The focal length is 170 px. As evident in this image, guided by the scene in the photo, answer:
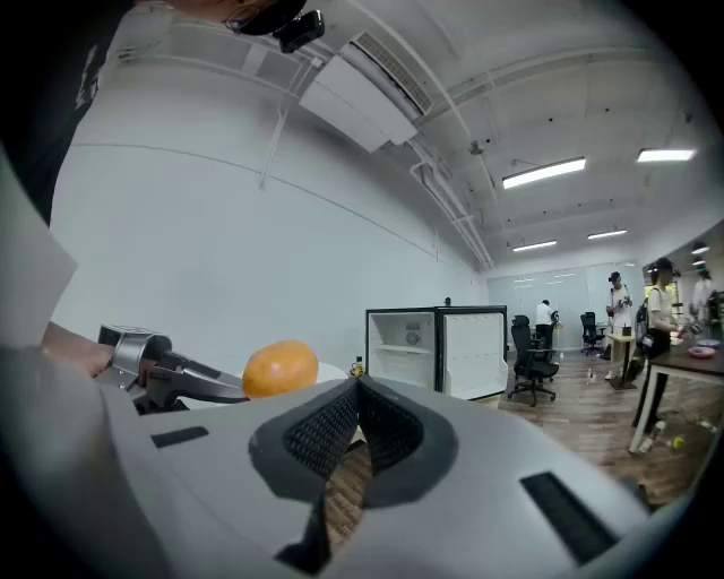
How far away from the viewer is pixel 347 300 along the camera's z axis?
1298 mm

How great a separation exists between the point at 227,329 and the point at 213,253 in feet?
1.306

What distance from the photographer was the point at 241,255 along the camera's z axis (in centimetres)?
81.2

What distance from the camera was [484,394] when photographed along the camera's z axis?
58.2 cm

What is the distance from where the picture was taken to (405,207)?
2.079 m

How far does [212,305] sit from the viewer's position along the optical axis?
2.257 feet

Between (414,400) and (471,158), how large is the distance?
3351mm

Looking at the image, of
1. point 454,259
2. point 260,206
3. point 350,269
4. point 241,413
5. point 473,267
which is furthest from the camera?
point 473,267

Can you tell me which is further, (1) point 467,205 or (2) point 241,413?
(1) point 467,205

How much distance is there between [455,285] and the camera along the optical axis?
305.7 centimetres

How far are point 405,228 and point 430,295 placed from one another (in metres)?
0.967

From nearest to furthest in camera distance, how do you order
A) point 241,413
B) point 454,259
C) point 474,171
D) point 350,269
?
point 241,413
point 350,269
point 474,171
point 454,259

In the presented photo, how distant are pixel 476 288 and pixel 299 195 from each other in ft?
15.729

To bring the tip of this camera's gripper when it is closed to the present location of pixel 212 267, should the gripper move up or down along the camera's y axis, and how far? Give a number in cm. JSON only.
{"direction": "up", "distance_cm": 16.4}

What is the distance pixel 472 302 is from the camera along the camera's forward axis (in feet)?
12.383

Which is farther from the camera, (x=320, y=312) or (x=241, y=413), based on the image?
(x=320, y=312)

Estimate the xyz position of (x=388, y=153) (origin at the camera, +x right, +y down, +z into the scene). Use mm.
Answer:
(338, -1757, 1851)

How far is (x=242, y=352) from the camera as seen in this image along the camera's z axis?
76.7 centimetres

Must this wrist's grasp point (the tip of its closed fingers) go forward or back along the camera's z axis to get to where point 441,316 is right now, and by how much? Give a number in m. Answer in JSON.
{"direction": "forward", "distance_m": 0.572}

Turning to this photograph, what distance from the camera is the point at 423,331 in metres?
0.940

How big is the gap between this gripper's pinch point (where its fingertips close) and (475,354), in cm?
80.0

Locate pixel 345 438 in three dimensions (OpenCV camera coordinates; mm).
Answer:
(-10, 93, 86)

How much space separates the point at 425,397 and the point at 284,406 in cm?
7.4

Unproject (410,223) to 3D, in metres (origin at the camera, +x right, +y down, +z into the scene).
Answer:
(0.624, -0.864, 2.111)

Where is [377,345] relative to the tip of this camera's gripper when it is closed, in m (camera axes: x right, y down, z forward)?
(0.095, 0.278, 0.870)

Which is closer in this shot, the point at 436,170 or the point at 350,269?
the point at 350,269

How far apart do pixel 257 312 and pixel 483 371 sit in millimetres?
1182
